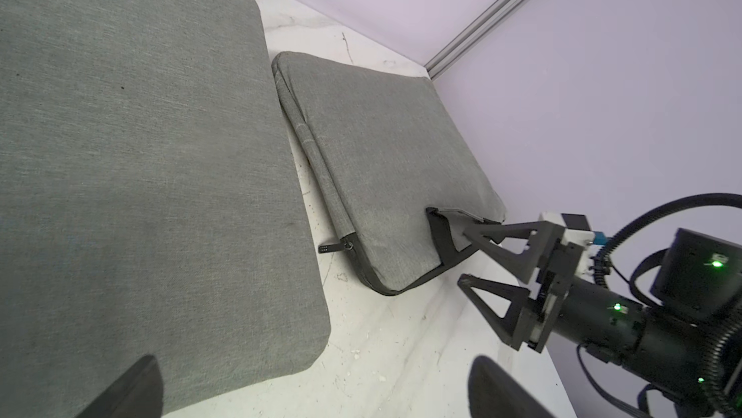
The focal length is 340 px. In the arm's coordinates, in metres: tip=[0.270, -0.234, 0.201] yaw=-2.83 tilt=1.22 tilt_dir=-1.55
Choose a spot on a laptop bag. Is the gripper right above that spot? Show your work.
Laptop bag: at (383, 159)
Spot straight below the gripper: (174, 413)
Offset right in the picture ≈ 0.202 m
Offset up in the picture ≈ 0.274 m
Picture right, in the arm's axes = (cos(yaw), sin(yaw)) = (cos(-2.83), sin(-2.83)) = (-0.952, -0.307)
Picture up, in the arm's axes = (-sin(yaw), cos(yaw)) = (0.307, -0.952)
Move = offset right * picture right + offset up * picture up = 0.202 * (-0.952, -0.307) + 0.274 * (0.307, -0.952) = (-0.108, -0.323) m
Goal = tip + move = (0.270, -0.234) + (-0.108, -0.323) = (0.162, -0.557) m
Distance to move = sqrt((-0.108)^2 + (-0.323)^2) = 0.341 m
Lined up (within 0.02 m)? 0.341 >= 0.02, so no
